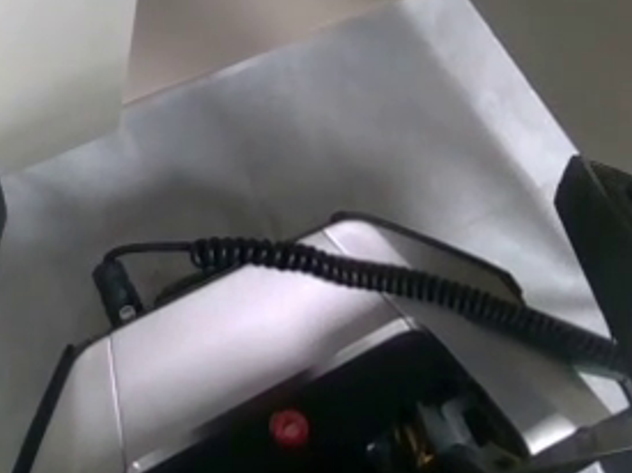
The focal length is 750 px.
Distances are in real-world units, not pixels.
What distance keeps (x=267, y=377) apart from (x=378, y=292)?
0.338ft

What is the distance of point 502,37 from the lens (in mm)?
797

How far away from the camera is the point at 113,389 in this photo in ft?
1.626

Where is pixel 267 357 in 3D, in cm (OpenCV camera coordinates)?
(-3.5, 8.6, 53.4)

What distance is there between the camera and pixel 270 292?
0.538 m

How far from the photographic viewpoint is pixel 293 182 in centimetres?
81.3

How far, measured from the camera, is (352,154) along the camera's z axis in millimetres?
840

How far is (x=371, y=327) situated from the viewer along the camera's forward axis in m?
0.559

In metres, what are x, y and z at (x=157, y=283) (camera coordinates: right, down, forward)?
(-0.121, 0.036, 0.561)

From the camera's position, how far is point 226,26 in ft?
2.296

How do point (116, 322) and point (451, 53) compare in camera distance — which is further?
point (451, 53)

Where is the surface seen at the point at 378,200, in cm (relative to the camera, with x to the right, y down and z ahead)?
(6.6, -3.9, 84.2)

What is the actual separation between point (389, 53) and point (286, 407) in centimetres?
48.7

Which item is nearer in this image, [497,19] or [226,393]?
[226,393]

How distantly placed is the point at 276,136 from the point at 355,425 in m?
0.368

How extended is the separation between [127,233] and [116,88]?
20.5cm

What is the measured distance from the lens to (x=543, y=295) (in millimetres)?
873

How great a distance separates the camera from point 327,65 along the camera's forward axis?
2.778ft

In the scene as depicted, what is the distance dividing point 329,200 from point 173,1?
27.3 cm

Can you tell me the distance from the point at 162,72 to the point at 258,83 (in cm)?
14.9

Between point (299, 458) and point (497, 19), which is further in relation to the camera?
point (497, 19)
